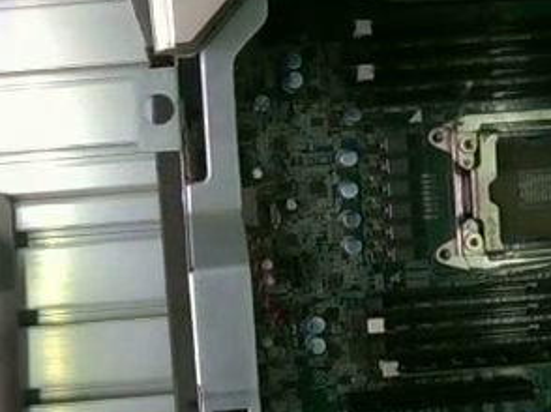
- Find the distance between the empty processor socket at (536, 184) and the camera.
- 0.362 metres.
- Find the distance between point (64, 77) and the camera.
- 0.363 metres.
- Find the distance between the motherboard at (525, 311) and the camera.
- 0.360 metres.
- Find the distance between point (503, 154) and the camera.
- 0.361 metres.
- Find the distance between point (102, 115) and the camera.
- 0.363 metres.
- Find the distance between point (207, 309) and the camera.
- 0.201 metres.
